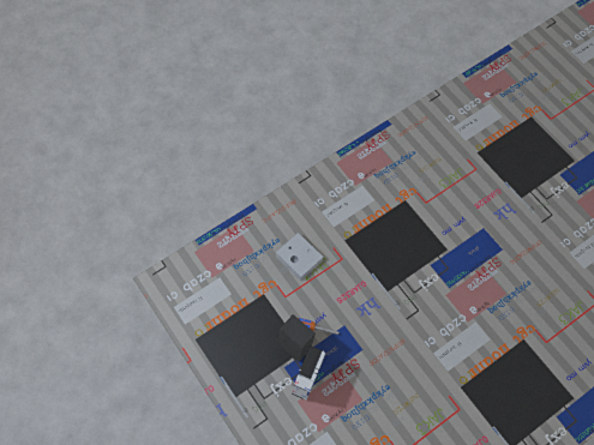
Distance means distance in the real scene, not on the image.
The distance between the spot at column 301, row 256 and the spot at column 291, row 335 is 8.9 inches.
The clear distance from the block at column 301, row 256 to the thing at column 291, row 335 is 4.3 inches.
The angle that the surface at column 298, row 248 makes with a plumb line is 89 deg.
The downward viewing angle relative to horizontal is 66 deg.
